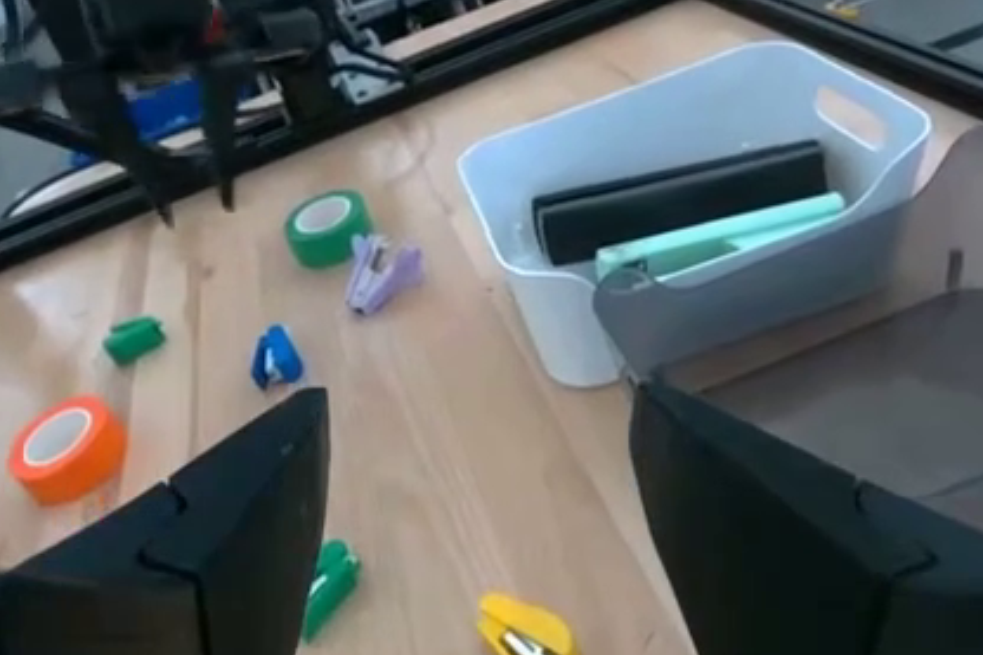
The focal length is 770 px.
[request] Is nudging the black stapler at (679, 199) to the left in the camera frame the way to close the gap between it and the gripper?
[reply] yes
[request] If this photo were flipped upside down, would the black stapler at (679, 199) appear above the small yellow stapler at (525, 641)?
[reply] no
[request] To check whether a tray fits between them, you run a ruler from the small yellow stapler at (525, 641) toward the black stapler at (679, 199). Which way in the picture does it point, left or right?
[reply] right
